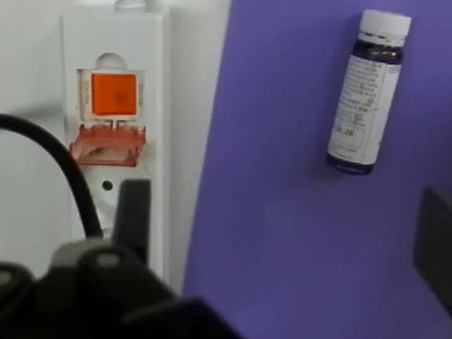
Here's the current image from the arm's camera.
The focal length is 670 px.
Q: To carry the loose bottle at (x=364, y=103) over to the orange switch, should the arm head toward the left side of the frame?
A: Yes.
Q: Suppose a caption reads 'the orange switch appears on the right side of the loose bottle at (x=364, y=103)'. Is the caption in error?
A: Yes.
